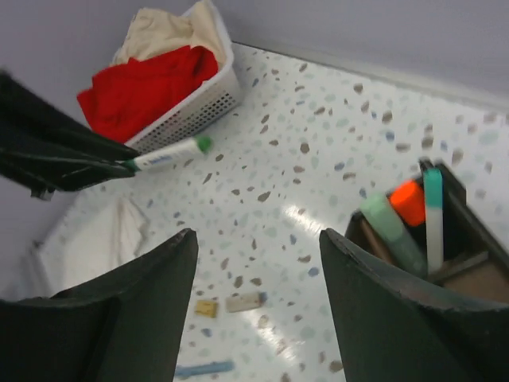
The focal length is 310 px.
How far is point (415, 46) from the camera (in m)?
0.437
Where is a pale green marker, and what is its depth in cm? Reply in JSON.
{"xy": [196, 146], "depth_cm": 22.8}
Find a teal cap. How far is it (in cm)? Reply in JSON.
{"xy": [433, 192], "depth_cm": 24.3}
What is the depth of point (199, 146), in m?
0.227
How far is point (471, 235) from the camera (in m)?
0.235
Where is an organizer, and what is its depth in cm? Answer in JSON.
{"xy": [218, 95], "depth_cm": 56.8}
